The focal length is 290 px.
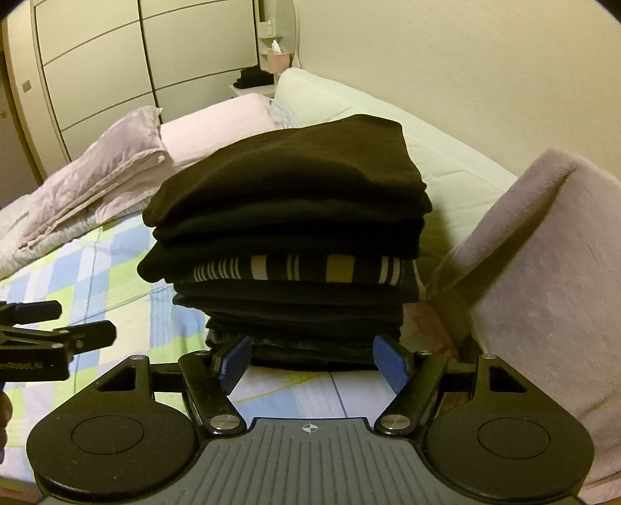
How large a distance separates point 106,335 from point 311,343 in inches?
12.00

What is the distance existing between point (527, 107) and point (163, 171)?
111.1 centimetres

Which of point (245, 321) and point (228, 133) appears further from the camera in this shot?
point (228, 133)

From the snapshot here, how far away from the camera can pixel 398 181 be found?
0.267m

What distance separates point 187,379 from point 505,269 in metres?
0.432

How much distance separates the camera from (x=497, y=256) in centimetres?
36.9

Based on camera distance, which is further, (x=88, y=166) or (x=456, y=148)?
(x=88, y=166)

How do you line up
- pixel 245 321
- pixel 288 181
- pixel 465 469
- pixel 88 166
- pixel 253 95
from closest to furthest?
1. pixel 465 469
2. pixel 288 181
3. pixel 245 321
4. pixel 88 166
5. pixel 253 95

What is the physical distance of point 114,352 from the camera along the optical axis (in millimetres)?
575

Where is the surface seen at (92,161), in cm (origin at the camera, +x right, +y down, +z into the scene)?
(-82.0, -40.9, 82.2)

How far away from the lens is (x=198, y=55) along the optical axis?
1.473m

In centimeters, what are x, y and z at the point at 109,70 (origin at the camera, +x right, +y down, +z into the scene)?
(-141.0, -140.5, 132.1)

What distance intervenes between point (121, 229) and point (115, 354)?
0.531 metres

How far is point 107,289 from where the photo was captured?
72.1 cm

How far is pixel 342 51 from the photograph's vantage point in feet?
3.111

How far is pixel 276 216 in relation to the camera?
297 millimetres

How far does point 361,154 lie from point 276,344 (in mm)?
319

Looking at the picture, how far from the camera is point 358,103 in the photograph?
2.755 ft

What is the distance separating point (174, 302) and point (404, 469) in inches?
17.61

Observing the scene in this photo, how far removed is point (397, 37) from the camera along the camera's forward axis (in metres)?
0.659

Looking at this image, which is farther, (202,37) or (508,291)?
(202,37)

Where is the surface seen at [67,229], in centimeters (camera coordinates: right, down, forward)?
(-96.2, -15.7, 85.7)

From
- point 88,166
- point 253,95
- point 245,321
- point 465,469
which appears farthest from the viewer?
point 253,95
